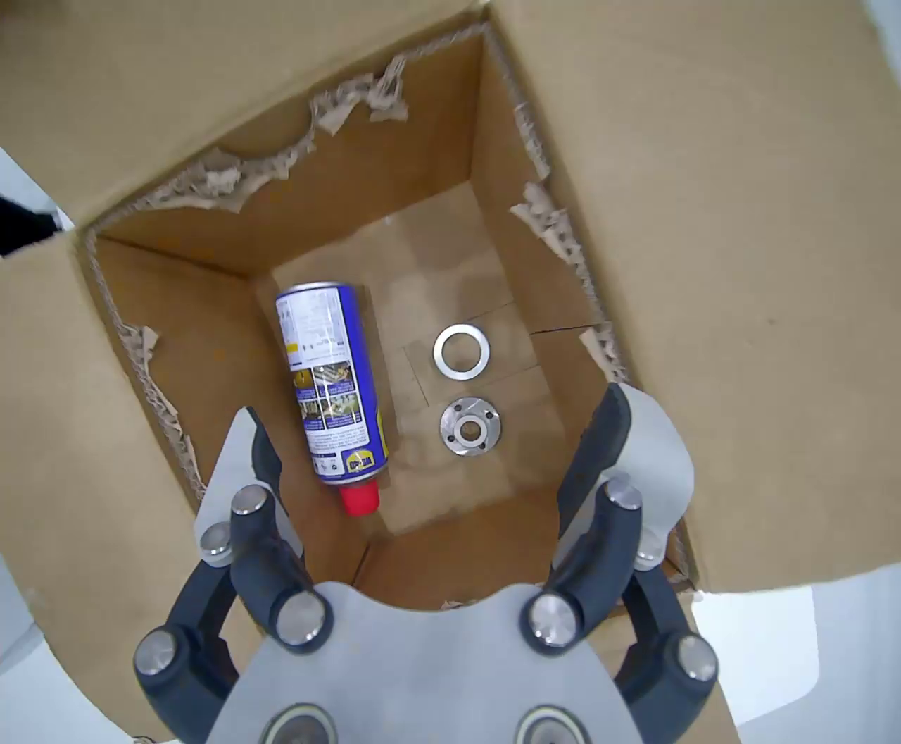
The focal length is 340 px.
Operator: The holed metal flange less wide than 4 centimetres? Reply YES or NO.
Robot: NO
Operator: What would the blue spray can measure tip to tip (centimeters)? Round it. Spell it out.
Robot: Nineteen centimetres
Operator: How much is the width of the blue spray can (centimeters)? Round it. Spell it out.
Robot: Six centimetres
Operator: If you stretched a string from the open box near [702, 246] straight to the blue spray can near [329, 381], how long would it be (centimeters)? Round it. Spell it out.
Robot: Twenty-four centimetres
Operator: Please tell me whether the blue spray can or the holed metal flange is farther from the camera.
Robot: The holed metal flange
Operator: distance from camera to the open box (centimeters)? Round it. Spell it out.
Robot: Thirteen centimetres
